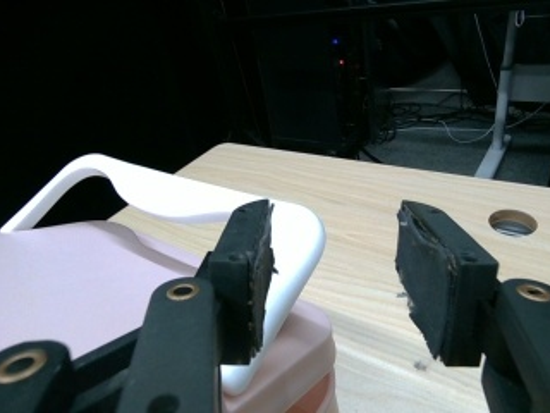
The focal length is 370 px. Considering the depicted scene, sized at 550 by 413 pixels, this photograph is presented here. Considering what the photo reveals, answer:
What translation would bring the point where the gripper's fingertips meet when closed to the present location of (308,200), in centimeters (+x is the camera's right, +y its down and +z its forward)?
(3.2, -1.5, 42.7)

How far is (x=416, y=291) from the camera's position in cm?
8.8

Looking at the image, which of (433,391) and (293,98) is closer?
(433,391)

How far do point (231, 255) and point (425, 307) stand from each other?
46 millimetres

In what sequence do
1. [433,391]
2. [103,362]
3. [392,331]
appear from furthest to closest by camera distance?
[392,331] → [433,391] → [103,362]

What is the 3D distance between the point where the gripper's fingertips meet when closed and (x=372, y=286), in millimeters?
295

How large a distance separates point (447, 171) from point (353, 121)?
1.826 ft

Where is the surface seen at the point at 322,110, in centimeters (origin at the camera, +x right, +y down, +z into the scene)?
(22.6, -45.0, 175.0)

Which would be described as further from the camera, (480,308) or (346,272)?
(346,272)

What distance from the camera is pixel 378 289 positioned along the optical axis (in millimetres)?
377

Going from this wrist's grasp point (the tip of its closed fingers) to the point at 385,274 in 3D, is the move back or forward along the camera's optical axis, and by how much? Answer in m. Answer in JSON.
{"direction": "forward", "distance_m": 0.280}

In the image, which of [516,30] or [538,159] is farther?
[538,159]

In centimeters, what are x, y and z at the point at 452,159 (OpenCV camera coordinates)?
(81.0, -21.5, 164.1)

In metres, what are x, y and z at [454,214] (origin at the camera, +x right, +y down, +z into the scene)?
(0.220, 0.009, 0.442)

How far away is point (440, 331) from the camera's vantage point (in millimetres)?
75

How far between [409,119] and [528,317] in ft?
7.18

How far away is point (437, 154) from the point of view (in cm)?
170.6

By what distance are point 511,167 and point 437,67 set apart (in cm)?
78.7

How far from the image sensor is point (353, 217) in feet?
1.59

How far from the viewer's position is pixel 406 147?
5.959ft

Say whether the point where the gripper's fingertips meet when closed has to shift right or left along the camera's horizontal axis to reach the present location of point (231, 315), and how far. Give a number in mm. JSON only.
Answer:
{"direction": "left", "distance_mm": 25}

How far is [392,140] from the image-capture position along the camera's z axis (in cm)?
191.3

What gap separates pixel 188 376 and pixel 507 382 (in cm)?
5.6

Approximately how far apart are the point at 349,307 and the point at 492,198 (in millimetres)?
241

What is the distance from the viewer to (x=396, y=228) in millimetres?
447

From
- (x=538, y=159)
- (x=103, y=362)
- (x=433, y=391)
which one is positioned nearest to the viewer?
(x=103, y=362)

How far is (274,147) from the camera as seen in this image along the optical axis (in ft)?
6.25
